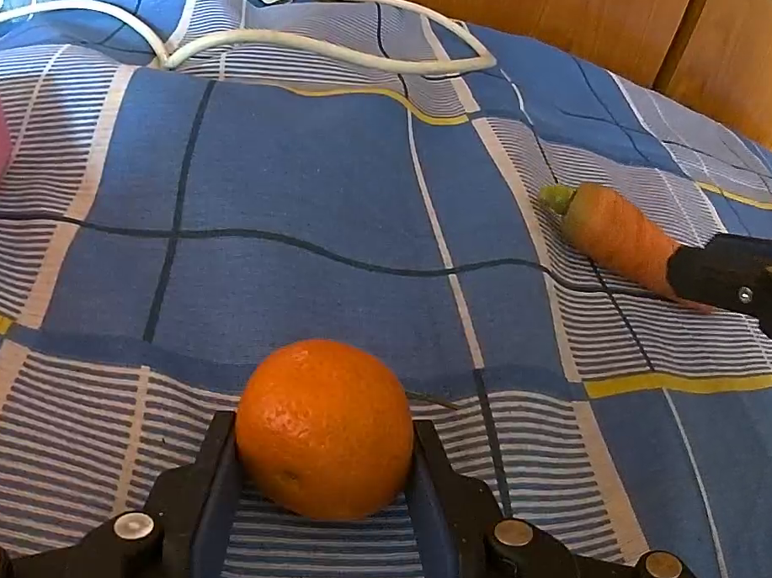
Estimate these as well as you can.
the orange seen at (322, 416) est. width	3.5 cm
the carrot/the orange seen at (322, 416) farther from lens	The carrot
